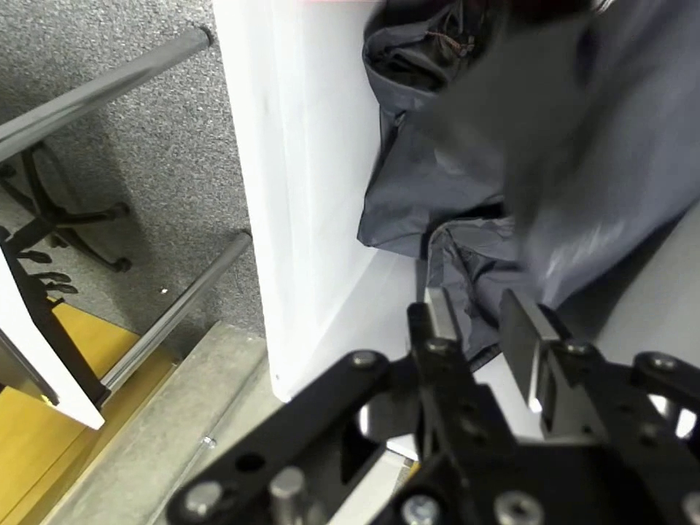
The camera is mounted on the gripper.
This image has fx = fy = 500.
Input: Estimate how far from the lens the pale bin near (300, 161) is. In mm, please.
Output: 461
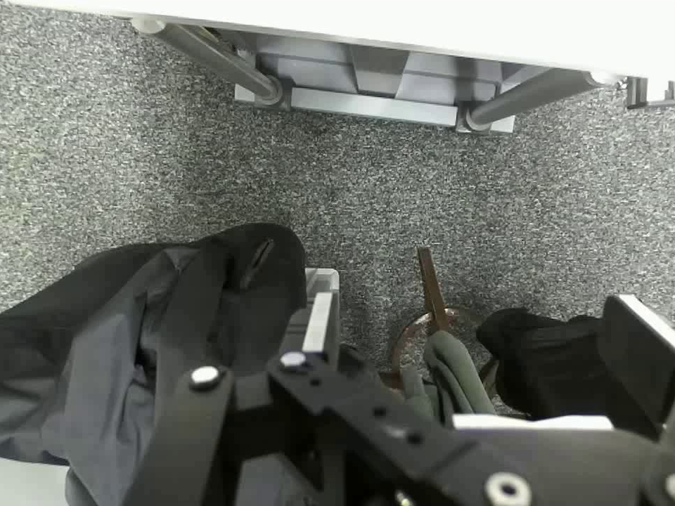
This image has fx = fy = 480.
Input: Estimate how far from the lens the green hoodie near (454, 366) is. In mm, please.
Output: 665
